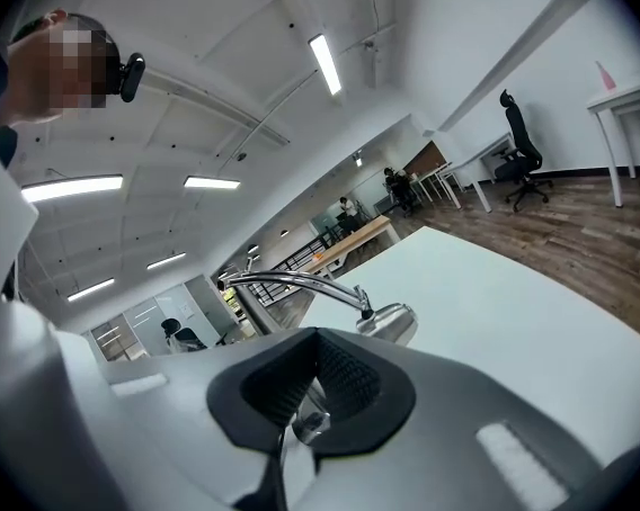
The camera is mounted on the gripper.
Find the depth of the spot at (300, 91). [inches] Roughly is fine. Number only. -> 90
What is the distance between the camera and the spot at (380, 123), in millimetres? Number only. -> 2980
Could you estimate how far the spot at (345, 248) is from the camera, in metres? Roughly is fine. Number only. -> 1.83
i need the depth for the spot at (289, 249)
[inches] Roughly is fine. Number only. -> 202
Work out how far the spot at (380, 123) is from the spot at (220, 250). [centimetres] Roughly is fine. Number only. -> 585
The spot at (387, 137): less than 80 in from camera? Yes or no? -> No
